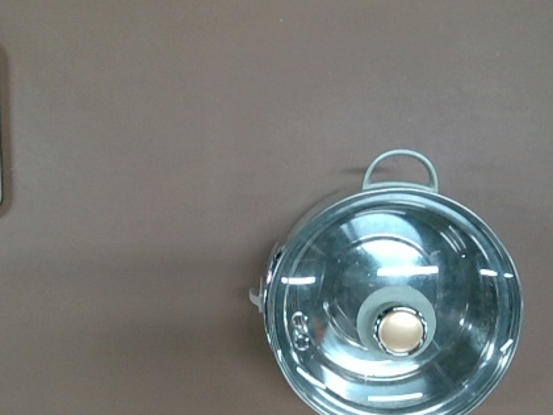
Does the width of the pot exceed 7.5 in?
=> yep
